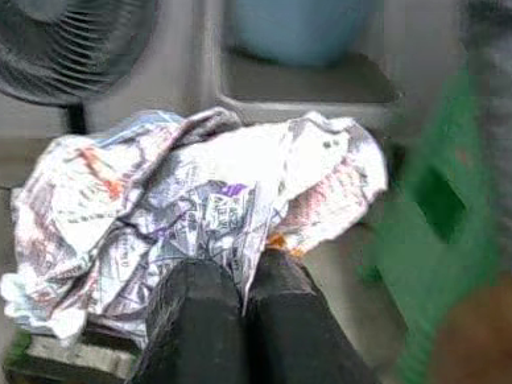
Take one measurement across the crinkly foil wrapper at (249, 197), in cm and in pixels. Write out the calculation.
Actual size ≈ 8.2 cm
Edges: (16, 267), (383, 158)
Apparent size = sqrt((383 - 16)^2 + (267 - 158)^2) = 383 px
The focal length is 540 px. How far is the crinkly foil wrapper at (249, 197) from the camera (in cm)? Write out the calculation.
Depth = focal length * actual size / apparent size = 540 * 8.2 / 383 = 11.6 cm
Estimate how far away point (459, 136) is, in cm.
85.9
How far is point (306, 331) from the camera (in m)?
0.068
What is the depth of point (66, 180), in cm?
11.7
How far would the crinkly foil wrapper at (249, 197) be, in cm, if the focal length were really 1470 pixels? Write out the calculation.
Depth = focal length * actual size / apparent size = 1470 * 8.2 / 383 = 31.5 cm
